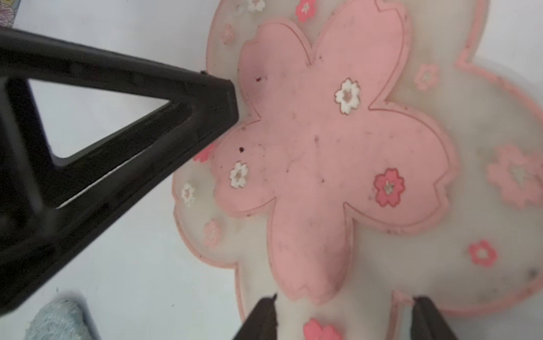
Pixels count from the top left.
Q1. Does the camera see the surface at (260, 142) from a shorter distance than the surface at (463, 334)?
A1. no

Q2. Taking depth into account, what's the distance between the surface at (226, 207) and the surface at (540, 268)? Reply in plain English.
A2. They're about 11.3 cm apart.

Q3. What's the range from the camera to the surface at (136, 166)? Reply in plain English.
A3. Approximately 11.1 cm.

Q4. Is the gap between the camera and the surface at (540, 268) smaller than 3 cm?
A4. no

